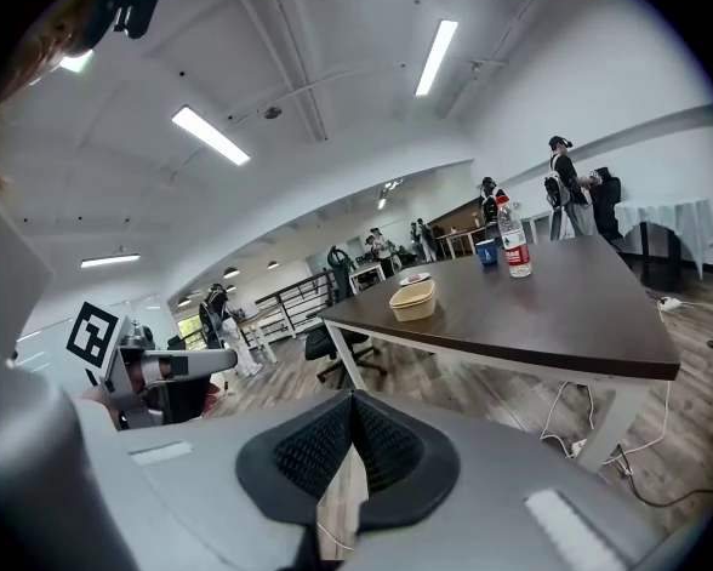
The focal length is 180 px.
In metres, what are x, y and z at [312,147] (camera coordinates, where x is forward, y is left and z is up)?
(2.836, 0.785, 2.500)

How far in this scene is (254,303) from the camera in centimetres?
267.8

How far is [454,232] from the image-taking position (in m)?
4.535

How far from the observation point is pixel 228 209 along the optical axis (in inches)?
113.88

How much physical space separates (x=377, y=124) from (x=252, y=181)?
8.375 feet

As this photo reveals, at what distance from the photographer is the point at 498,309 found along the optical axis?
32.7 cm

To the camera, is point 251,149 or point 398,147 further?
point 398,147

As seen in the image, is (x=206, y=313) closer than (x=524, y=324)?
No

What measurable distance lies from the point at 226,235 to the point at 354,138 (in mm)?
2984

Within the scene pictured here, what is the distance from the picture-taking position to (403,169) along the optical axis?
10.016 ft

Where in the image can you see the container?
[414, 300]

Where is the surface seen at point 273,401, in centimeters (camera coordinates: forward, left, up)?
(151.6, 82.0, -114.2)

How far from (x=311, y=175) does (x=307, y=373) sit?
3.158m

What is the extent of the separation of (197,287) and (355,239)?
5.098 metres

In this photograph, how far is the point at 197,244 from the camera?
9.654 feet

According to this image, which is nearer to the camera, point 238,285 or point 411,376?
point 411,376

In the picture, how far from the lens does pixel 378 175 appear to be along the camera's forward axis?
10.057ft

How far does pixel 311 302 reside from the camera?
4.654 meters
